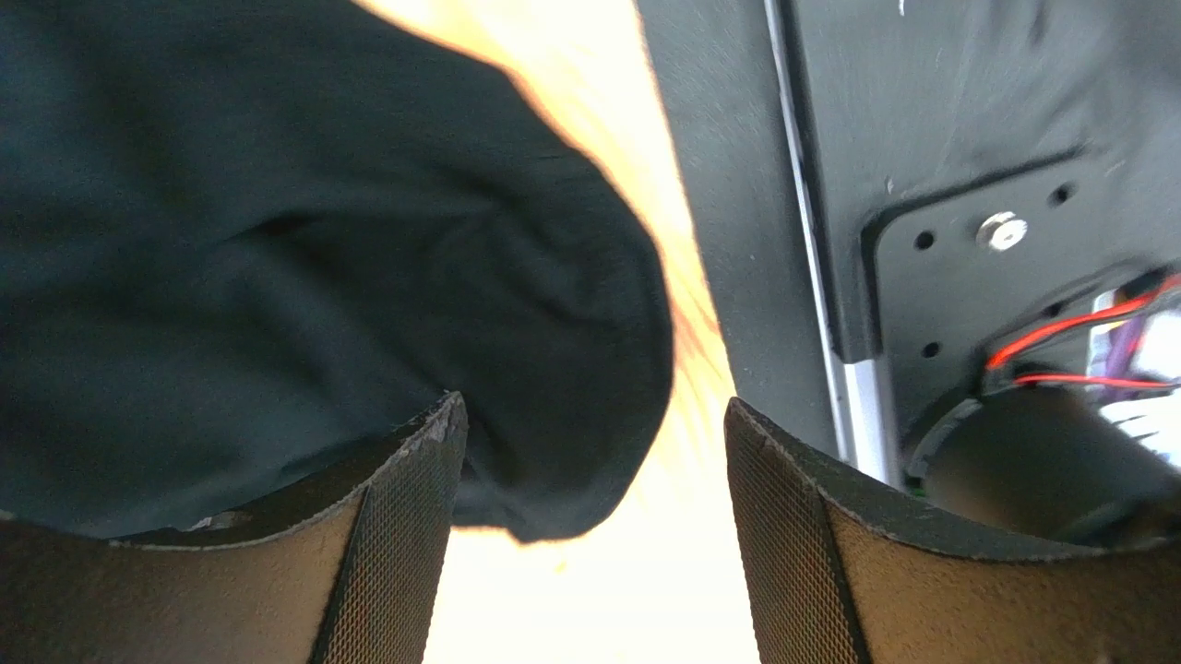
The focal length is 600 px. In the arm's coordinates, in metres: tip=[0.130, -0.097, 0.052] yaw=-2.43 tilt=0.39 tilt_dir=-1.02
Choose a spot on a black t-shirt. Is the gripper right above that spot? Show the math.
Black t-shirt: pixel (317, 243)
Spot straight below the gripper: (587, 323)
Error right in the image ≈ -0.078 m
Error up in the image ≈ 0.029 m
Image right, in the arm's axes = (cos(yaw), sin(yaw)) = (cos(-2.43), sin(-2.43)) = (-0.757, -0.653)
Image up, in the arm's axes = (-sin(yaw), cos(yaw)) = (0.653, -0.757)
Move = error right * image right + error up * image up = -0.078 * (-0.757, -0.653) + 0.029 * (0.653, -0.757) = (0.078, 0.029) m
Target = tip + move = (0.130, -0.097) + (0.078, 0.029) = (0.208, -0.068) m
Length of the move = sqrt(0.078^2 + 0.029^2) = 0.083 m
Lined up (within 0.02 m)? 0.083 >= 0.02, so no
